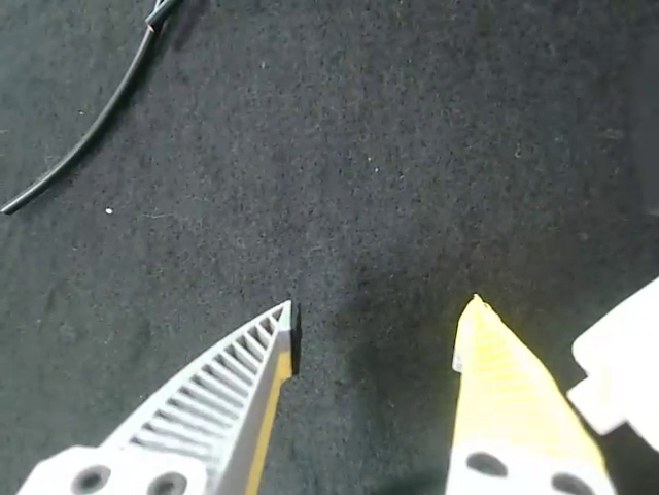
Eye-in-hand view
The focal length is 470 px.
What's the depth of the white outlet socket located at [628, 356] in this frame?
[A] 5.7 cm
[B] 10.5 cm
[B] 10.5 cm
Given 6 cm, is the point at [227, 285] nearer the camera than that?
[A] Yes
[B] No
[B] No
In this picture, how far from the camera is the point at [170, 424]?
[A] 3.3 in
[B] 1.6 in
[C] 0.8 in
[A] 3.3 in
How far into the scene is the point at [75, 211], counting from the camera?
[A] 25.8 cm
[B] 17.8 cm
[B] 17.8 cm
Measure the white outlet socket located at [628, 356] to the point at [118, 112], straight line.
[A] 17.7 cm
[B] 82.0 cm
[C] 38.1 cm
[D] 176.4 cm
[A] 17.7 cm
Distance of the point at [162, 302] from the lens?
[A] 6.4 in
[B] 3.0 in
[A] 6.4 in
